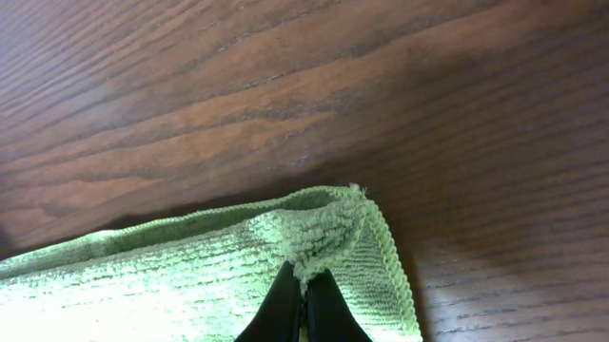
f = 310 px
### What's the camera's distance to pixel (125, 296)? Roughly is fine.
15 cm

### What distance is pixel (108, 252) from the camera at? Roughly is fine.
17 cm

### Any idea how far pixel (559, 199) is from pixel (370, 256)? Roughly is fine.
7 cm

